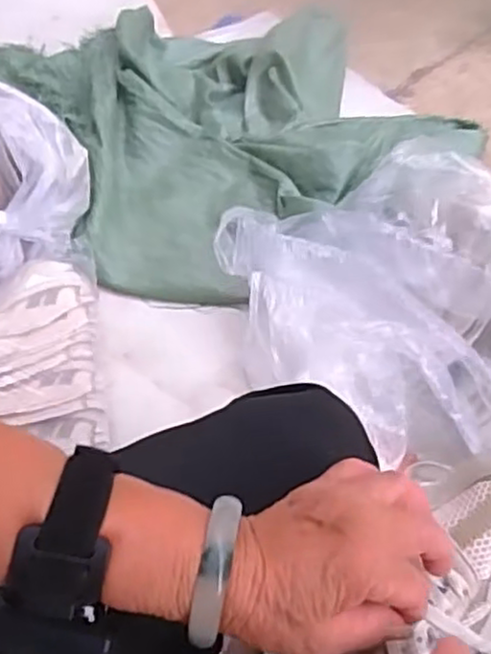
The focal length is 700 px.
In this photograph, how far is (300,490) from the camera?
1.107ft

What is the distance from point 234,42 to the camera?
51.84 inches

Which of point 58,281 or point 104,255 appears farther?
point 104,255

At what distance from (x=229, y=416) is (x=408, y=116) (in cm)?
86.2

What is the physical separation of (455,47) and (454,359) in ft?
2.438

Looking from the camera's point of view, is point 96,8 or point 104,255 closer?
point 104,255

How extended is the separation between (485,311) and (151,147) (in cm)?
61.5

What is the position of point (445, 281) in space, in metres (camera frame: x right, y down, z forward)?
(0.240, -0.050, 0.818)

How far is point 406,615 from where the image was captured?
326mm

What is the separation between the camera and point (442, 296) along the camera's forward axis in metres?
0.824

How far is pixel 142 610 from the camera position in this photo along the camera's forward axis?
287mm

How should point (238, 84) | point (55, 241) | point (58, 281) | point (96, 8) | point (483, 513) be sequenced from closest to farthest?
1. point (483, 513)
2. point (58, 281)
3. point (55, 241)
4. point (238, 84)
5. point (96, 8)

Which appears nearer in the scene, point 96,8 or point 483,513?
point 483,513

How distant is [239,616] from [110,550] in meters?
0.061

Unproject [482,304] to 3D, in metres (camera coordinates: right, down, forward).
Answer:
(0.279, -0.024, 0.799)

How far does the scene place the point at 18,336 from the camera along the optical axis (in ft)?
2.673

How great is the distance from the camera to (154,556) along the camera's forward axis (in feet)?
0.919

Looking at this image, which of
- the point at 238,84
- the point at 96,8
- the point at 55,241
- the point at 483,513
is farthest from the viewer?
the point at 96,8

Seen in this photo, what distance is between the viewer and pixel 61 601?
0.956ft

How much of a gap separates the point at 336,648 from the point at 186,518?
0.289ft

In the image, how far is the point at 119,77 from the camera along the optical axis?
1194mm

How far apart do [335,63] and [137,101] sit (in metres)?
0.352

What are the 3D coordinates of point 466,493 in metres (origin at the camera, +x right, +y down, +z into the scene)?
(0.127, 0.097, 0.382)
